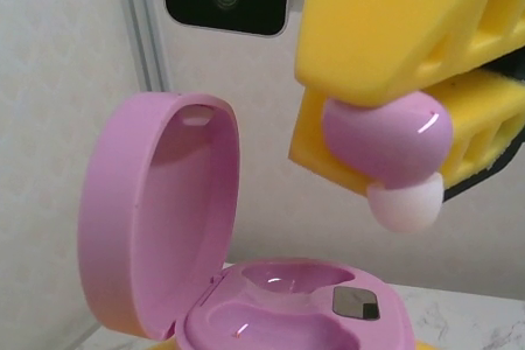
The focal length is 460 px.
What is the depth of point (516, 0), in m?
0.072
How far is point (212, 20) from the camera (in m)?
0.151
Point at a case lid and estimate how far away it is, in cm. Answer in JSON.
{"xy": [159, 214], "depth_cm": 8.3}
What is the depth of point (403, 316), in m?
0.081
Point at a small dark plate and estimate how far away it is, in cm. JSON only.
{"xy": [355, 302], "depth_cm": 8.4}
